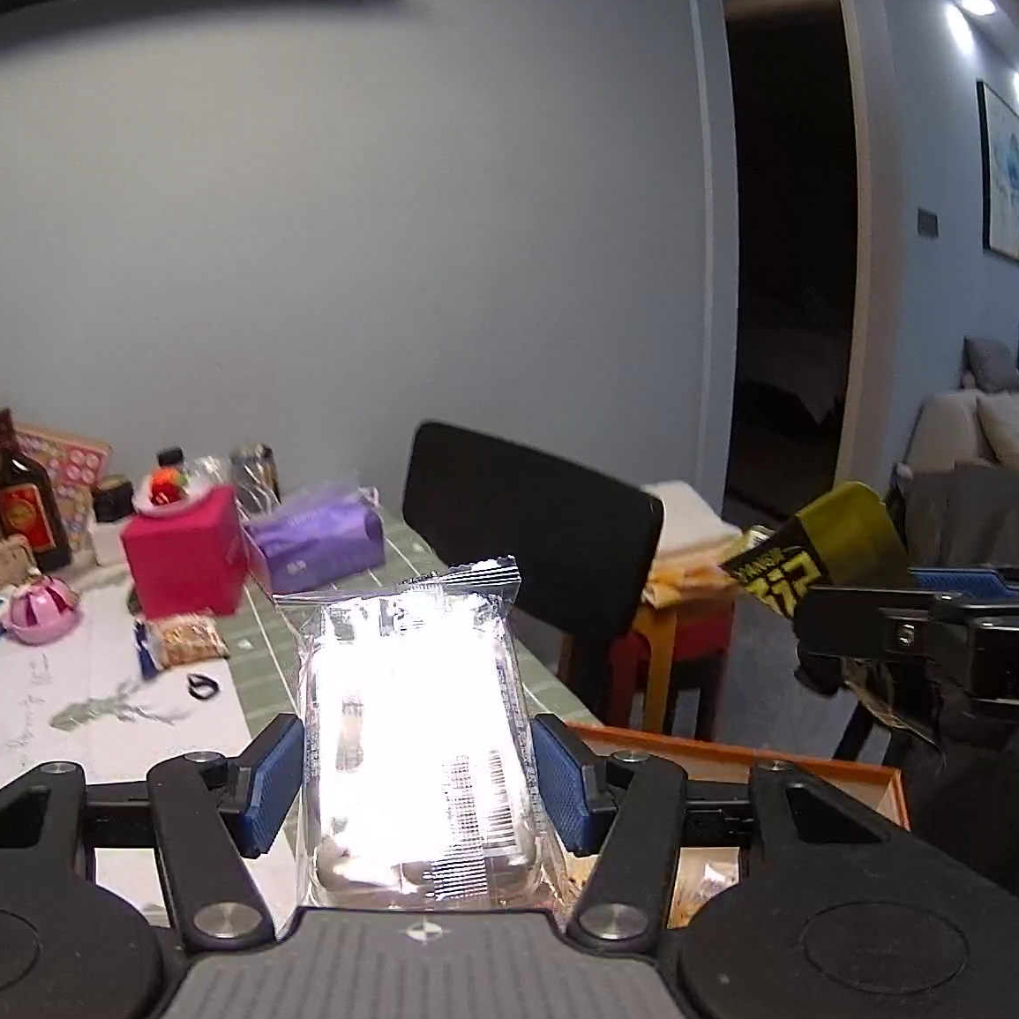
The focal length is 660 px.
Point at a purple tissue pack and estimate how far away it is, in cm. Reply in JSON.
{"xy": [324, 535], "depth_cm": 73.5}
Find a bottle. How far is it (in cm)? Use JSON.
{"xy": [25, 498], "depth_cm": 79.9}
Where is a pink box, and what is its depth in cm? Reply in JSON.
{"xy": [187, 558], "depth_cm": 68.0}
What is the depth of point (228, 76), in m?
0.698
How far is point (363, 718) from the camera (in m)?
0.148
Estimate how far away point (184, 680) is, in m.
0.616
